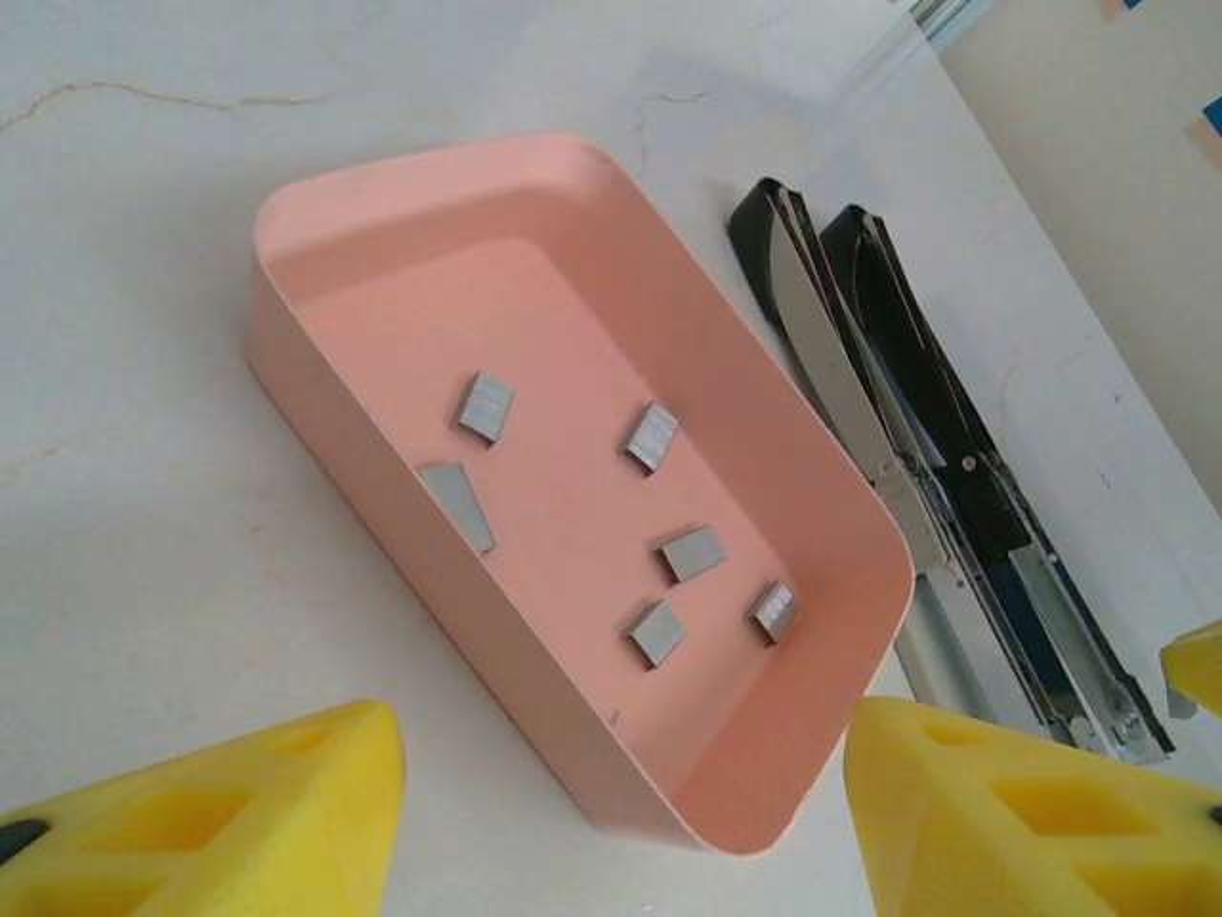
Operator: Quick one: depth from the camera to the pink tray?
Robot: 16.4cm.
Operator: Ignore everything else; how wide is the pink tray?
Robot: 18.0cm.
